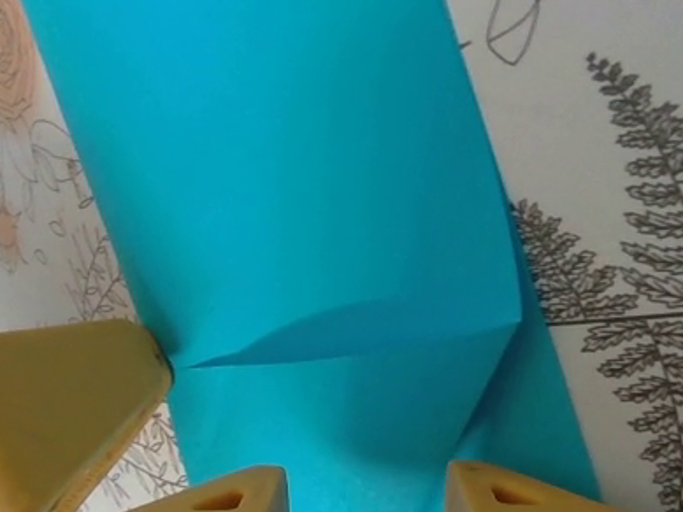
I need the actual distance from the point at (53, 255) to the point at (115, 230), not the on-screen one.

4 centimetres

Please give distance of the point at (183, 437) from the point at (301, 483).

4 centimetres

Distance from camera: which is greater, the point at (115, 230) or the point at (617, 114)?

the point at (115, 230)

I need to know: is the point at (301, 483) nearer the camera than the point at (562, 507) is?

no

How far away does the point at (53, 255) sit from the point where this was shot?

18 centimetres

